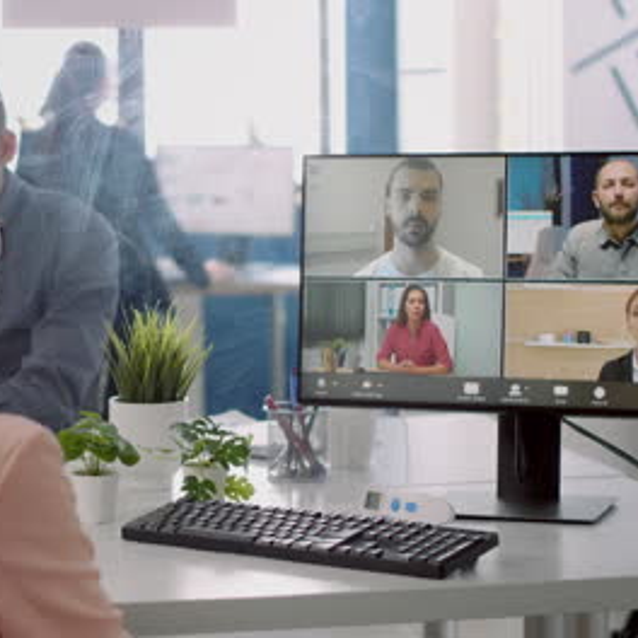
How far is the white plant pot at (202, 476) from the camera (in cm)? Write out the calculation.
Edges: (181, 472), (228, 472)
Real span: about 6.4 cm
Span in the image = 228 - 181 = 47 px
Focal length: about 1610 px
Depth = focal length * real span / span in the image = 1610 * 6.4 / 47 = 219.2 cm
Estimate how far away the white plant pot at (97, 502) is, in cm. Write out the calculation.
Edges: (93, 475), (93, 527)
Real span: about 6.6 cm
Span in the image = 527 - 475 = 52 px
Depth = focal length * real span / span in the image = 1610 * 6.6 / 52 = 204.3 cm
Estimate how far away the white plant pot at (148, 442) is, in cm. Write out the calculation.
Edges: (152, 403), (152, 485)
Real span: about 12.5 cm
Span in the image = 485 - 403 = 82 px
Depth = focal length * real span / span in the image = 1610 * 12.5 / 82 = 245.4 cm
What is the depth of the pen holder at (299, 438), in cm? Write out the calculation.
Edges: (293, 403), (298, 479)
Real span: about 11.2 cm
Span in the image = sqrt((298 - 293)^2 + (479 - 403)^2) = 76 px
Depth = focal length * real span / span in the image = 1610 * 11.2 / 76 = 237.3 cm
